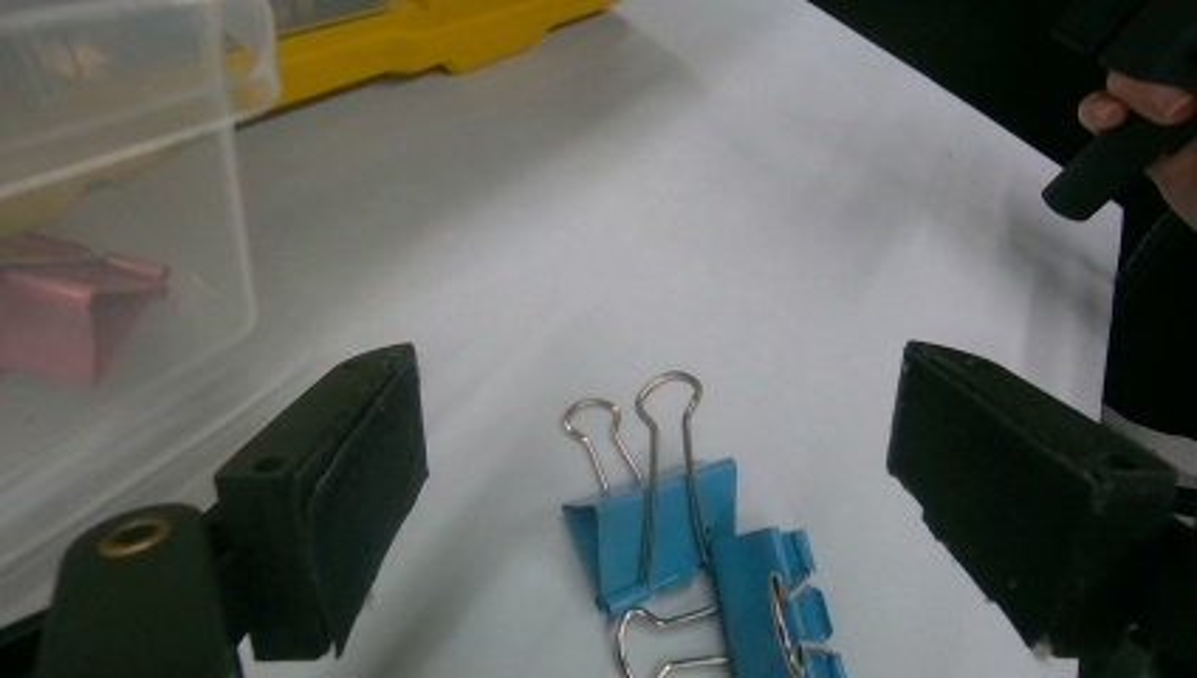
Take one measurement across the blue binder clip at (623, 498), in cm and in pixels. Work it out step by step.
Physical size: about 4.2 cm
Opposite edges: (565, 521), (721, 461)
Apparent size = sqrt((721 - 565)^2 + (521 - 461)^2) = 167 px
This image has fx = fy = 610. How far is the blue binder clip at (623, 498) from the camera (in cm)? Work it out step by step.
Depth = focal length * physical size / apparent size = 610 * 4.2 / 167 = 15.3 cm
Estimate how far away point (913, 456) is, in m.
0.089
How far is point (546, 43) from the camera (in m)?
0.283
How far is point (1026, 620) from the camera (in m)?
0.070
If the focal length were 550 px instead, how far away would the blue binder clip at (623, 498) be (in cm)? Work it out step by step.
Depth = focal length * physical size / apparent size = 550 * 4.2 / 167 = 13.8 cm
